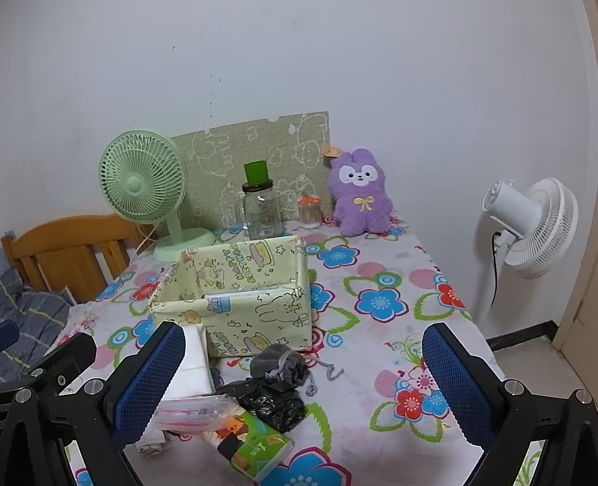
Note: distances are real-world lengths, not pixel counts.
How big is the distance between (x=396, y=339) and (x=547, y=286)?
42.55 inches

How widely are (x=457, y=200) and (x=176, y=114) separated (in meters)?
0.833

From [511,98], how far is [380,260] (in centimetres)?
67.5

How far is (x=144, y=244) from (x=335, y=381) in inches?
28.98

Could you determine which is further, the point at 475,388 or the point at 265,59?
the point at 265,59

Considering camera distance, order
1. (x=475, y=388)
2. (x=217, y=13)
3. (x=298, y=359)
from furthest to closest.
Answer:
(x=217, y=13) > (x=298, y=359) > (x=475, y=388)

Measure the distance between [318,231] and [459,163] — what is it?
45.4 cm

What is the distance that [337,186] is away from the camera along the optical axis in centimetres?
66.4

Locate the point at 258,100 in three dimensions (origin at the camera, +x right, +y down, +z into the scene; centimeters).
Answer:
(-10.3, -36.1, 66.9)

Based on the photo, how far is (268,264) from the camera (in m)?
0.454

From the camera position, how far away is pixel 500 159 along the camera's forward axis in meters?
0.694

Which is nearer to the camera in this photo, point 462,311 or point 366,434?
point 366,434

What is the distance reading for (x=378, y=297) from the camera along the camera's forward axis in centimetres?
43.3

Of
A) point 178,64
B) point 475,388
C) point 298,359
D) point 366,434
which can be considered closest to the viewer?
point 475,388

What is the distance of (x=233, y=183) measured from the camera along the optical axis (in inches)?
29.99

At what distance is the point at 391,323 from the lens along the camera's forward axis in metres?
0.373

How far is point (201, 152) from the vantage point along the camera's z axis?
72.8 centimetres

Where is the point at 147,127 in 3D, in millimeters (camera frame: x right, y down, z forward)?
(-429, -328, 694)

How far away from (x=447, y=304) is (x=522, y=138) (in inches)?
27.02

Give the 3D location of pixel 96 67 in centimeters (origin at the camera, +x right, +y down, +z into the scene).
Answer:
(-62.1, -53.6, 60.0)

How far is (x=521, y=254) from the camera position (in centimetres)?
58.1

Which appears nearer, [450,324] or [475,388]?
[475,388]

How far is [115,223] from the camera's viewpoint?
0.780 meters
